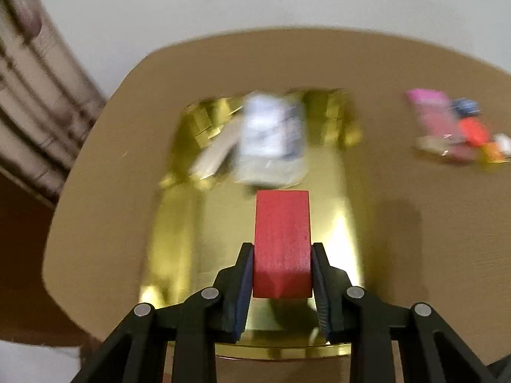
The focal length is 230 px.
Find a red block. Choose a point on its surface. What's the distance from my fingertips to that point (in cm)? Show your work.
Where the fingertips would meet: at (283, 249), depth ≈ 13.1 cm
Red block: at (281, 240), depth ≈ 11.0 cm
Forward = object depth − fingertip depth = 11.0 − 13.1 = -2.1 cm
Right of the fingertips ≈ -0.1 cm
Down from the fingertips ≈ -1.0 cm
Straight-line distance = √(forward² + right² + down²) = √((-2.1)² + (-0.1)² + (-1.0)²) = 2.3 cm
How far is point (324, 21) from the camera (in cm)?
38.1
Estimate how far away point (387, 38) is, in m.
0.35
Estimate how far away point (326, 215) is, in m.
0.19
